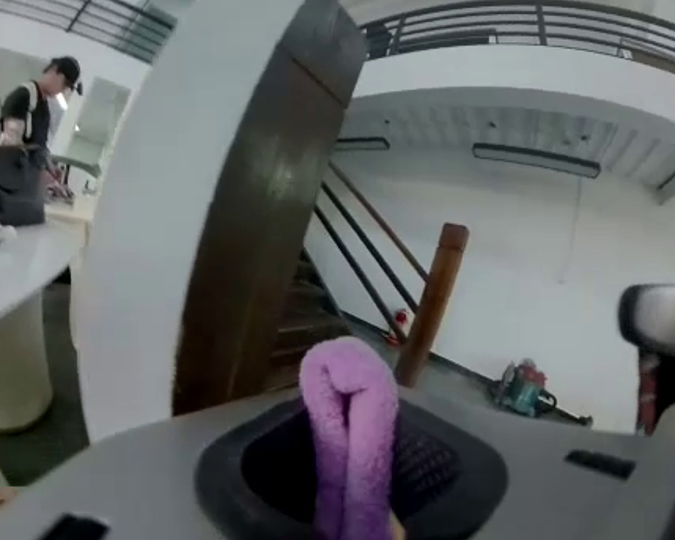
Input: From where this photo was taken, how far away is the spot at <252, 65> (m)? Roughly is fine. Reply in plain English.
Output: Its depth is about 0.2 metres.
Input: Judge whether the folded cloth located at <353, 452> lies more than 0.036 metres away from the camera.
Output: Yep
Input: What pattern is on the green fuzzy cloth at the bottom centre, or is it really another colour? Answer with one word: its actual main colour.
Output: Purple
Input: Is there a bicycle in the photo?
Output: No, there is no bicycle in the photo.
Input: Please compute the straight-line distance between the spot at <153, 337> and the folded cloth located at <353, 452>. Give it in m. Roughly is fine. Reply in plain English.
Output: approx 0.2 metres
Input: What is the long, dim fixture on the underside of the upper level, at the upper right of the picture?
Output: It is a ceiling light.
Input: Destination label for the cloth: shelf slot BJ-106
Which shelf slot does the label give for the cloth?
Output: The label gives shelf slot BJ-106.
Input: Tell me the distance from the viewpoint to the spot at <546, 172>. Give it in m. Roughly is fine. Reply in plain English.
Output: Roughly 1.9 metres from the viewpoint.
